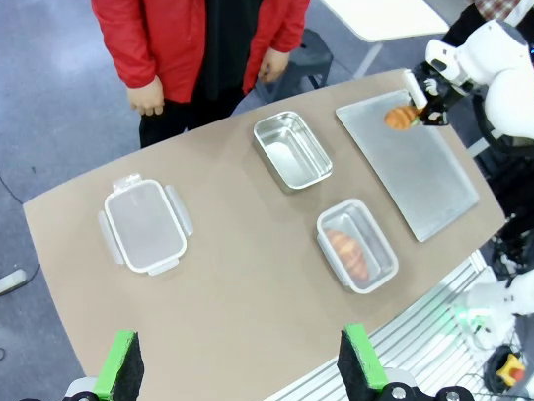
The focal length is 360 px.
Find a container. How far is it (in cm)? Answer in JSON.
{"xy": [296, 160], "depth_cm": 82.7}
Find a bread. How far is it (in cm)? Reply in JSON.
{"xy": [346, 247], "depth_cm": 73.6}
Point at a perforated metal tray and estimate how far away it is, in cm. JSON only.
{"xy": [415, 163], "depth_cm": 89.1}
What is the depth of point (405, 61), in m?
2.308
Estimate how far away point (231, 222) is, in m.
0.757
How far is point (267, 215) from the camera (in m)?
0.775
